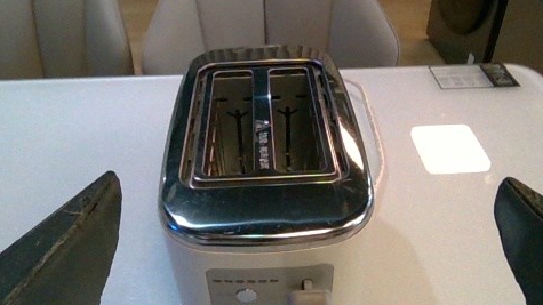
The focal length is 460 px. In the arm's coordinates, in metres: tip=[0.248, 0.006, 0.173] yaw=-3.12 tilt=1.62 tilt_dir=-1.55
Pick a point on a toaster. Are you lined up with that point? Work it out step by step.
Toaster: at (263, 185)
Going straight down, the gripper lands: below the image
Offset right in the image ≈ -0.017 m
Offset up in the image ≈ 0.167 m
Image right, in the arm's axes = (cos(yaw), sin(yaw)) = (cos(-3.12), sin(-3.12)) = (-1.000, -0.022)
Image up, in the arm's axes = (-sin(yaw), cos(yaw)) = (0.022, -1.000)
Move = offset right · image right + offset up · image up = -0.017 · (-1.000, -0.022) + 0.167 · (0.022, -1.000) = (0.021, -0.167) m
New position = tip + move = (0.248, 0.006) + (0.021, -0.167) = (0.269, -0.161) m
Length of the move = √(0.021² + (-0.167)²) = 0.168 m
Lined up (within 0.02 m)? 0.168 ≥ 0.02, so no
